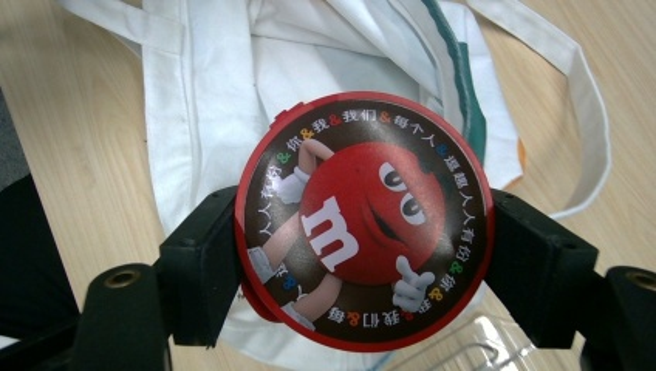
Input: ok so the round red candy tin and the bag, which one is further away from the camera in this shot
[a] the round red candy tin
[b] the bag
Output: [b]
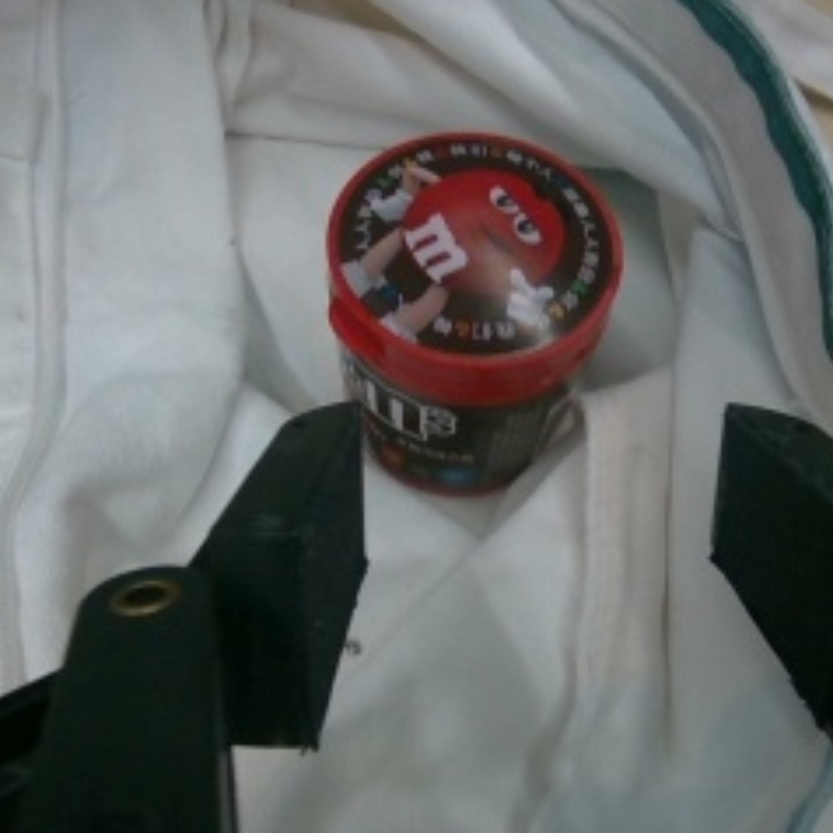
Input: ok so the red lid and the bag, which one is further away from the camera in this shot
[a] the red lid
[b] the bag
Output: [b]
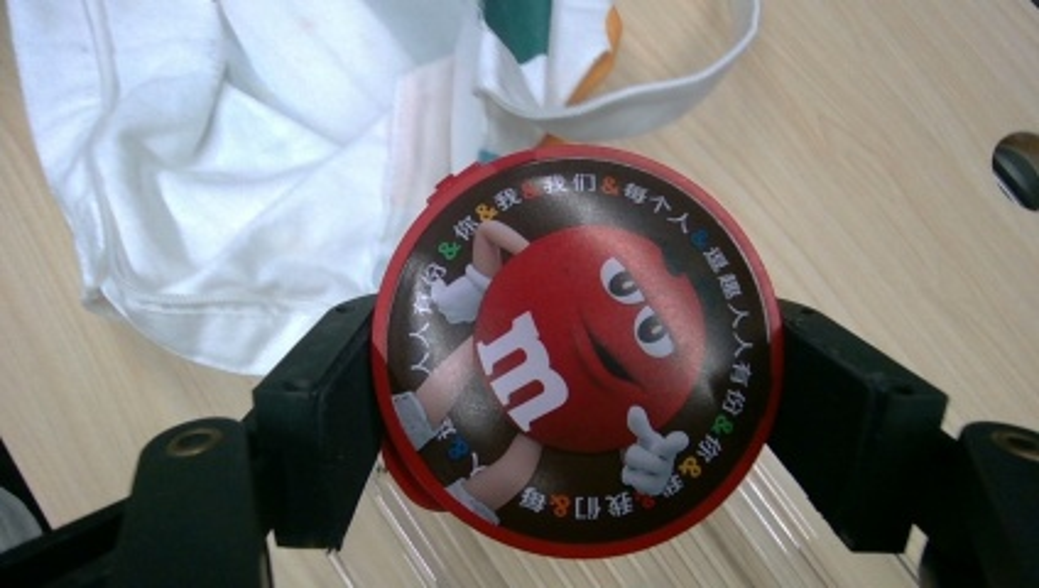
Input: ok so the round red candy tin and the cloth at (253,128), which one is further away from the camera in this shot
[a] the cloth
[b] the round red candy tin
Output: [a]
